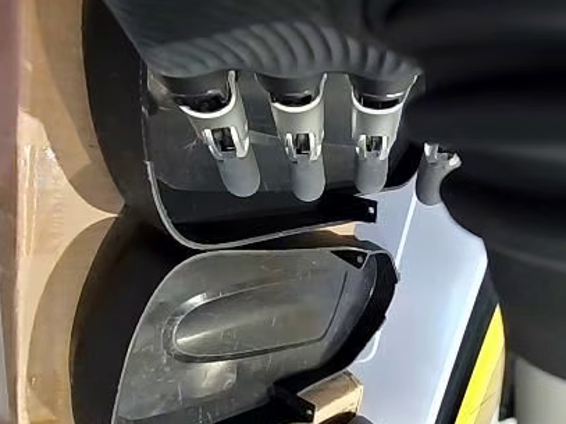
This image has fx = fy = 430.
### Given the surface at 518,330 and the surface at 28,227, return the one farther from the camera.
surface at 28,227

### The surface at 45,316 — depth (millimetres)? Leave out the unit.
231

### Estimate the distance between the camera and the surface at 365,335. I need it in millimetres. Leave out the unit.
435

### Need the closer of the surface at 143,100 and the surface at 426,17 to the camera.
surface at 426,17

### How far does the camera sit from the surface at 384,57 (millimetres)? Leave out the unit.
90

